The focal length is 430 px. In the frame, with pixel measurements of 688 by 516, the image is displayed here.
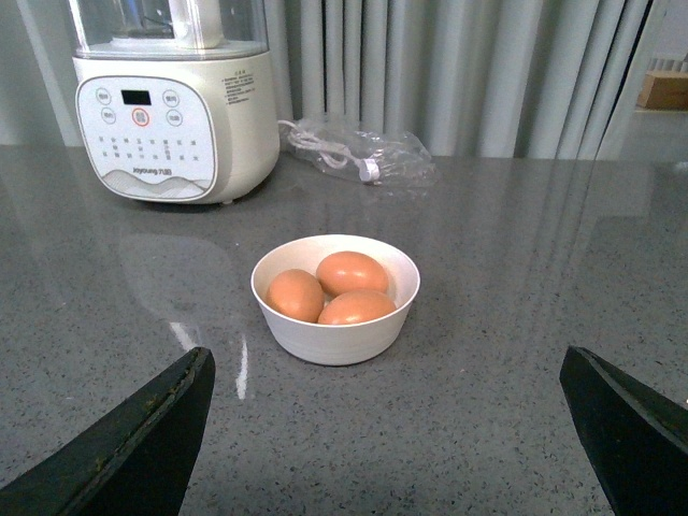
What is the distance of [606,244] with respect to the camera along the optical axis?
1.454 ft

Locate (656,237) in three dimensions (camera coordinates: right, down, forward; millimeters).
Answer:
(337, -29, 458)

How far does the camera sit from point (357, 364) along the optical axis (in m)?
0.292

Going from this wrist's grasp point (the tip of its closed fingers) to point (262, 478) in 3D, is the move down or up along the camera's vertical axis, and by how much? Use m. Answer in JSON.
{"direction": "down", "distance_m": 0.089}

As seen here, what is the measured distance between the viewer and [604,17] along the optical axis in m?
0.589

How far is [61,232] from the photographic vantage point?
1.515ft

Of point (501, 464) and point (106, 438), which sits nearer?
point (106, 438)

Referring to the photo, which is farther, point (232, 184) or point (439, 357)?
point (232, 184)

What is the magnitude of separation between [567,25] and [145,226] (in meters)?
0.629

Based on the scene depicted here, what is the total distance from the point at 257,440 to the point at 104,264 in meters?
0.262

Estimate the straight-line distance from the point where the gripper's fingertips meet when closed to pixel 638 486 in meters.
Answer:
0.054

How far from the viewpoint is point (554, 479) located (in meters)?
0.220

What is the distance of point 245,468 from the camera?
225 millimetres

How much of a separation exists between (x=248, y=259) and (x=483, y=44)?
50.1 centimetres

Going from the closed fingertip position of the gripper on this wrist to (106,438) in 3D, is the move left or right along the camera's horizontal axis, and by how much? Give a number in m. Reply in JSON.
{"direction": "left", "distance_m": 0.046}

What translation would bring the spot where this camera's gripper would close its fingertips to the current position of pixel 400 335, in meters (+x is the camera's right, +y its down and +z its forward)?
(0.033, 0.031, 0.217)

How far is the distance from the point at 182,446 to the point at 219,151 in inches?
16.35

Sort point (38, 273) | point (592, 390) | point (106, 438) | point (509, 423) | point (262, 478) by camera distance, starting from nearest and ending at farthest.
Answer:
point (106, 438) → point (592, 390) → point (262, 478) → point (509, 423) → point (38, 273)

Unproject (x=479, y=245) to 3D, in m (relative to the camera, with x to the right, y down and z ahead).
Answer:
(0.139, -0.018, 0.441)

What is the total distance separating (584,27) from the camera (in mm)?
596

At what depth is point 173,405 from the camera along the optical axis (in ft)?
0.263

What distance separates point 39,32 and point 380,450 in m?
0.785

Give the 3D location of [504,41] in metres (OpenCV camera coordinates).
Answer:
(0.237, -0.329, 0.628)

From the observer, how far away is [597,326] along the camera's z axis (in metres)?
0.327

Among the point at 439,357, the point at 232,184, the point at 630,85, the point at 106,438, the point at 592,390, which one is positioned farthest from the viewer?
the point at 630,85

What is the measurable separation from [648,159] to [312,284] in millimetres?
674

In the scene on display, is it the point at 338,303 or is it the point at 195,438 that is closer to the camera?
the point at 195,438
